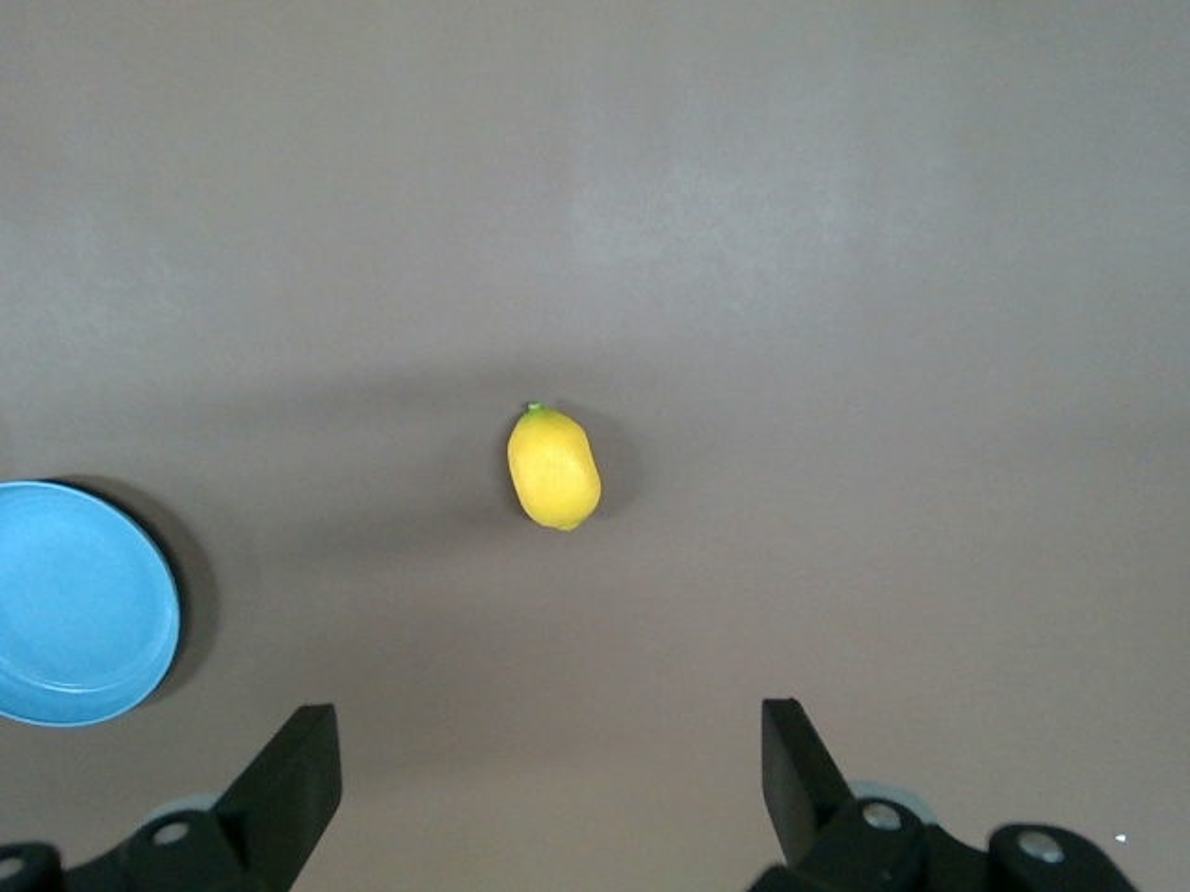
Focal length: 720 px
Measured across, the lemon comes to 5.8 centimetres.
